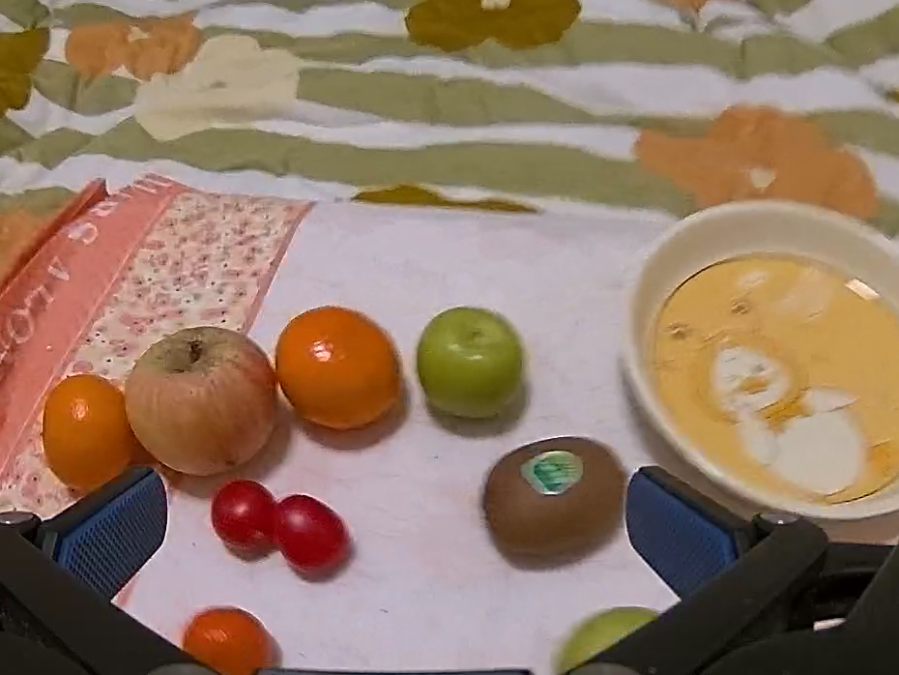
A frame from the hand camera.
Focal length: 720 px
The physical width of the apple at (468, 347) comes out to 49 mm.
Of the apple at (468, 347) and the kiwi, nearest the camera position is the kiwi.
